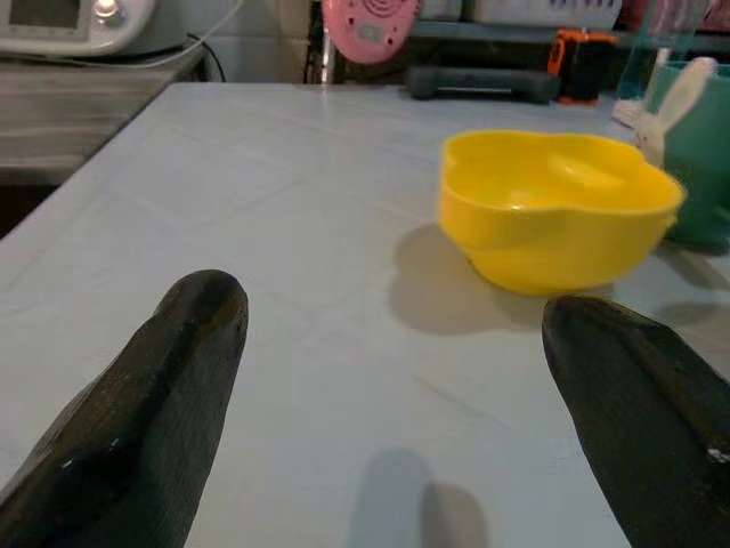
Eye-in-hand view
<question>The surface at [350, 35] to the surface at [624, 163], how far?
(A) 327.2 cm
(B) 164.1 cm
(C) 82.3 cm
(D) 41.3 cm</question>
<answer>(D) 41.3 cm</answer>
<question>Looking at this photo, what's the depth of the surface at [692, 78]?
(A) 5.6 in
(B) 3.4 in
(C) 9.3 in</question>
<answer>(C) 9.3 in</answer>
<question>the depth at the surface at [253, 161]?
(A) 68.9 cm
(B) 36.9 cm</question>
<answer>(B) 36.9 cm</answer>
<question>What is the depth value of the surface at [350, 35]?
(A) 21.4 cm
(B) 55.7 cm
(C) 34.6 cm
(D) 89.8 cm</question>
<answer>(B) 55.7 cm</answer>
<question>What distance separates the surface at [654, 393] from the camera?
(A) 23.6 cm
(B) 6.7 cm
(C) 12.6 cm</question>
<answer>(B) 6.7 cm</answer>
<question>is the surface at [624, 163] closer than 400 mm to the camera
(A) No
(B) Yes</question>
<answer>(B) Yes</answer>
